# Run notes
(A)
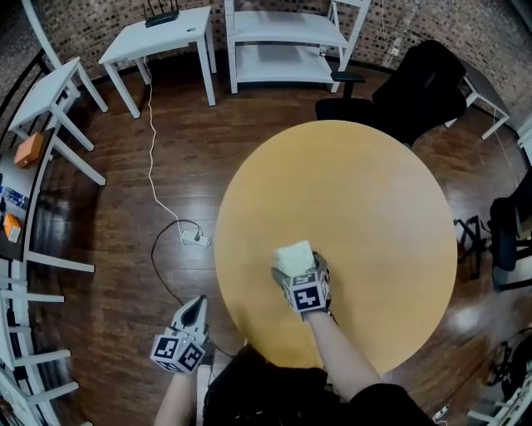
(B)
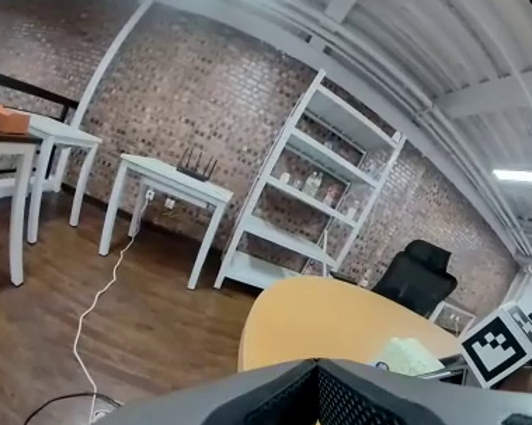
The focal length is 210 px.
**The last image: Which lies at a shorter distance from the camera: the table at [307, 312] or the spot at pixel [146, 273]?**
the table at [307, 312]

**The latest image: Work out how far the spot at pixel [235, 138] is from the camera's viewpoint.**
225 cm

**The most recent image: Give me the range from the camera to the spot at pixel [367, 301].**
70 cm

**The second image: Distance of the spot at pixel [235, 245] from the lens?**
171 cm

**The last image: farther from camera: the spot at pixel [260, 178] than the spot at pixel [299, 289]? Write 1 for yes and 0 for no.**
1

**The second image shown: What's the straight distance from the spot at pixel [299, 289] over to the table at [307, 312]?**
10 cm

